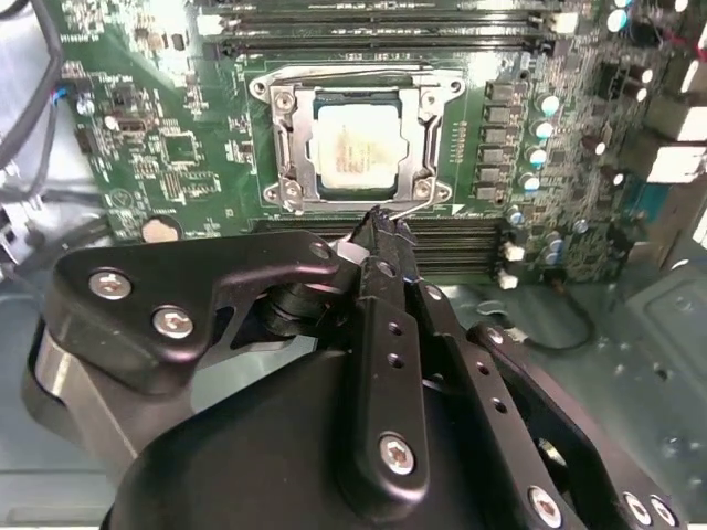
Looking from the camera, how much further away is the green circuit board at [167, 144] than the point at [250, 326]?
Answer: 4.8 inches
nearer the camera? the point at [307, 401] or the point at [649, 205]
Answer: the point at [307, 401]
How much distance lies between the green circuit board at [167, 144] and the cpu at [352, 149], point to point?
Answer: 3.8 inches
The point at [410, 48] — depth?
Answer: 7.8 inches
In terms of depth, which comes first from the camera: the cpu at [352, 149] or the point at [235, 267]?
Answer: the point at [235, 267]
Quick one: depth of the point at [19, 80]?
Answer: 8.7 inches
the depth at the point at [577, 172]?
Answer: 9.2 inches
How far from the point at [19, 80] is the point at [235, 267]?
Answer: 8.6 inches
